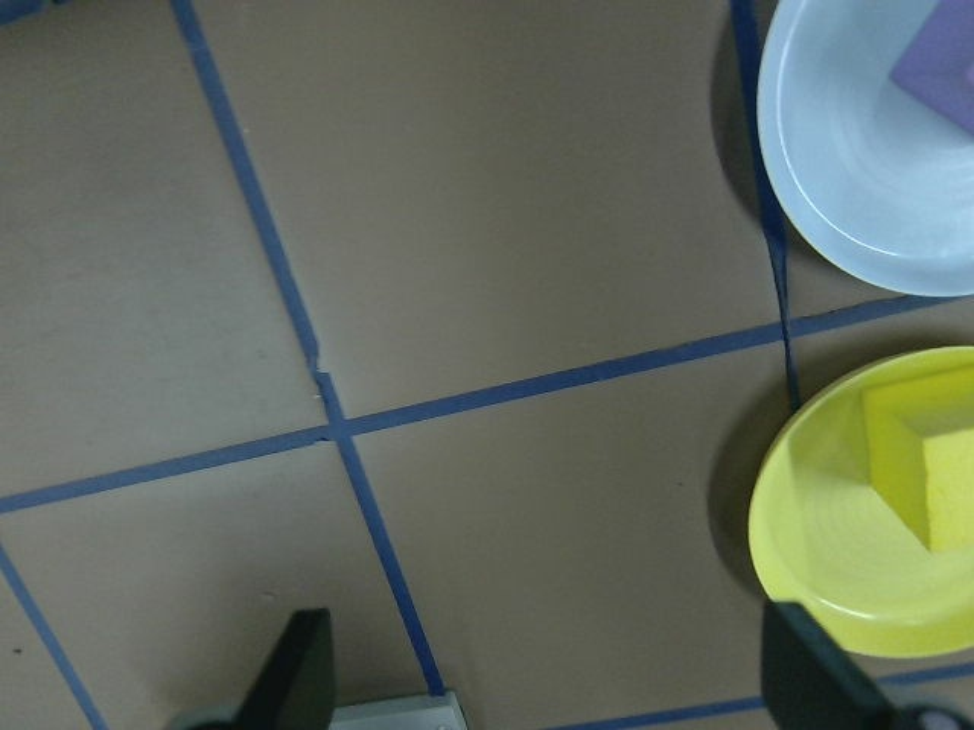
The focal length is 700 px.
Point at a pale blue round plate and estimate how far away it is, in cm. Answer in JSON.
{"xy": [828, 168], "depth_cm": 32.4}
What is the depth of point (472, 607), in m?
0.431
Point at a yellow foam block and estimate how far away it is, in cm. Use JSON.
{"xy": [930, 463], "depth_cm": 30.9}
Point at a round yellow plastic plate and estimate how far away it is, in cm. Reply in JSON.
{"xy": [805, 546], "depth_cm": 39.1}
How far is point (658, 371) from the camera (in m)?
0.370
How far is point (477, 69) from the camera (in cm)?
32.4
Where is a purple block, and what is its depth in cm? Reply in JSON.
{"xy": [939, 69], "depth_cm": 30.8}
